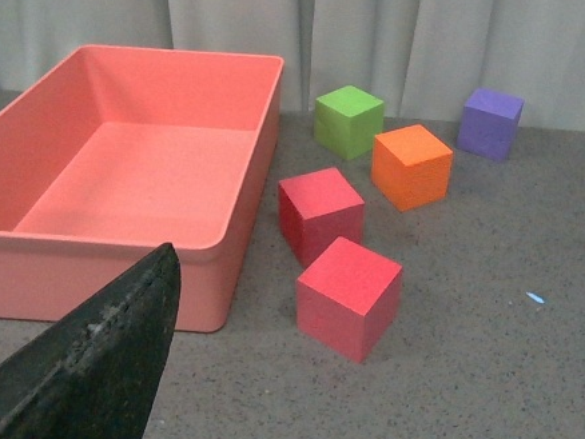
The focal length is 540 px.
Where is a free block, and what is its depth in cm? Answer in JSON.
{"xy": [347, 291], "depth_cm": 38.9}
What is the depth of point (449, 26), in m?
0.65
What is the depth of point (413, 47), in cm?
66.6
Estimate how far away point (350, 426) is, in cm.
36.7
